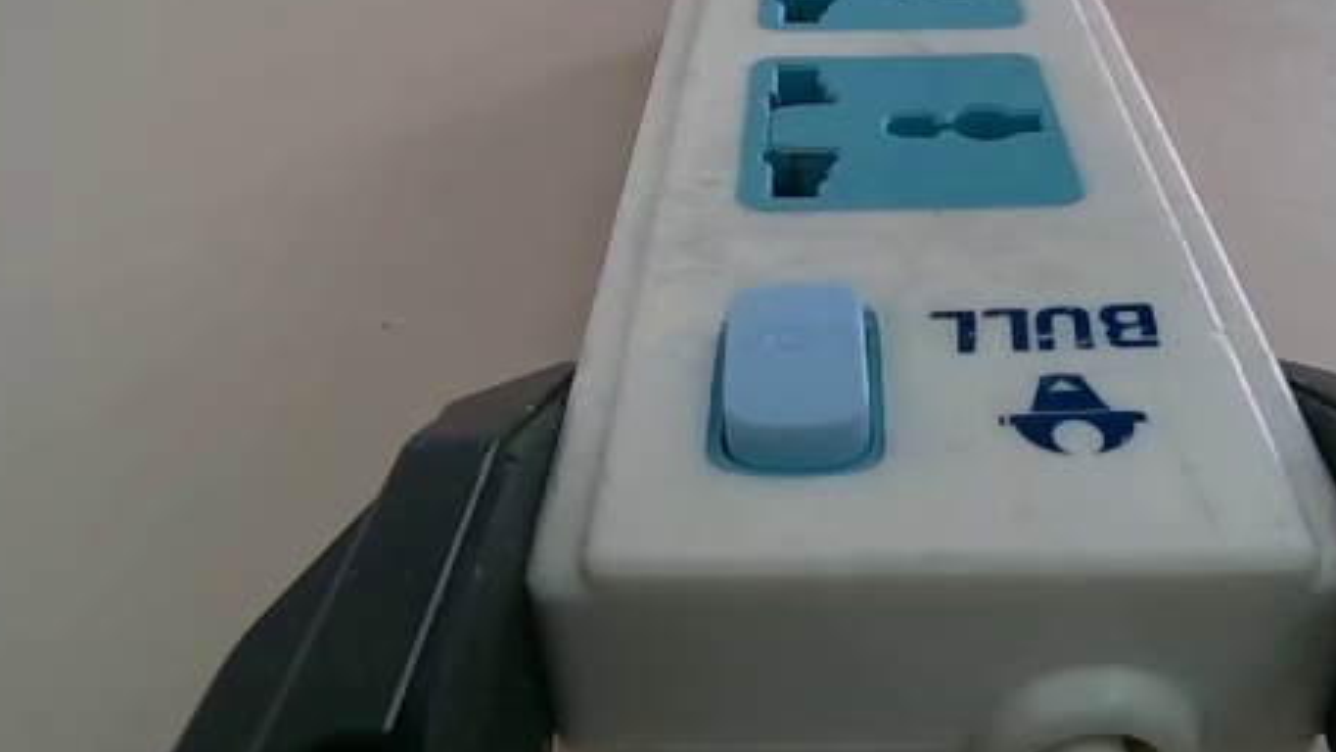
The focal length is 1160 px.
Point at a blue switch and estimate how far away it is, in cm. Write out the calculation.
Pixel: (794, 348)
Opposite edges: (720, 377), (870, 377)
Span in the image = 870 - 720 = 150 px
Actual span ≈ 1.1 cm
Depth = focal length · actual span / span in the image = 1160 · 1.1 / 150 = 8.5 cm
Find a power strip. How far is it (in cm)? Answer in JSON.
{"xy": [938, 489], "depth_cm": 8.0}
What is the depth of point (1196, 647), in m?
0.08
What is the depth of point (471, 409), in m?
0.09
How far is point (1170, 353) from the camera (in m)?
0.09
